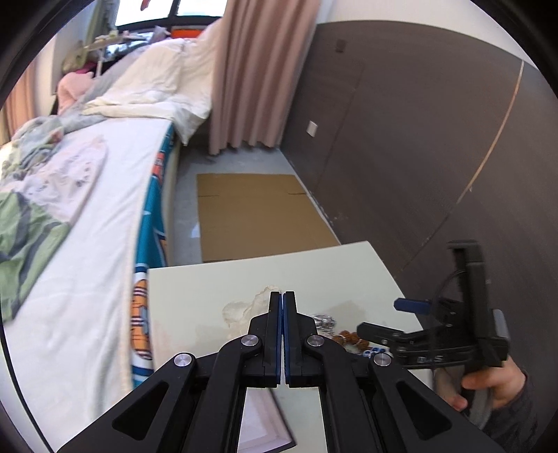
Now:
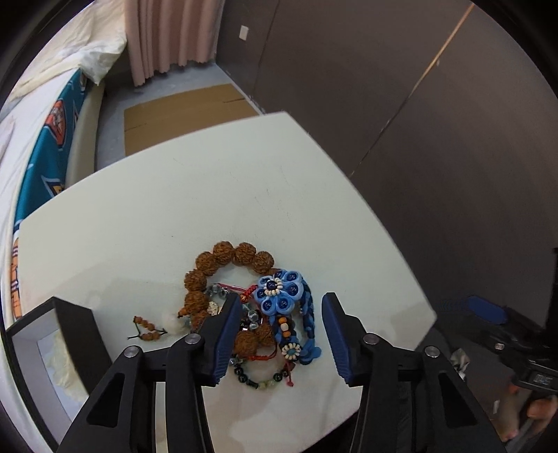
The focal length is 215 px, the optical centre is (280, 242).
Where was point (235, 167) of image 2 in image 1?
[345, 283]
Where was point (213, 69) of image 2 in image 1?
[278, 155]
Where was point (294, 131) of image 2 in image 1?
[375, 258]
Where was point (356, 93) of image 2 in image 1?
[406, 211]
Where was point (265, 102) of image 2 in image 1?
[325, 202]
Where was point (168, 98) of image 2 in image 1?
[239, 176]
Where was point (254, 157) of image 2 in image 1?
[354, 278]
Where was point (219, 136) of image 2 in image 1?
[332, 258]
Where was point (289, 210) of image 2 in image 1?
[374, 315]
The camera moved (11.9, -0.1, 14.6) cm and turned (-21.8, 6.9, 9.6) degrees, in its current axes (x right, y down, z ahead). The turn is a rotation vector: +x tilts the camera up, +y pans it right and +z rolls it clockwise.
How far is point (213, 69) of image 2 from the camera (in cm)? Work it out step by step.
Match in image 1: (278, 155)
Lens distortion: too large to triangulate
Depth by eye ≈ 112.3 cm
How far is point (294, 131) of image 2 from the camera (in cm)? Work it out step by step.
Match in image 1: (375, 258)
Lens distortion: too large to triangulate
Depth by eye ≈ 27.4 cm
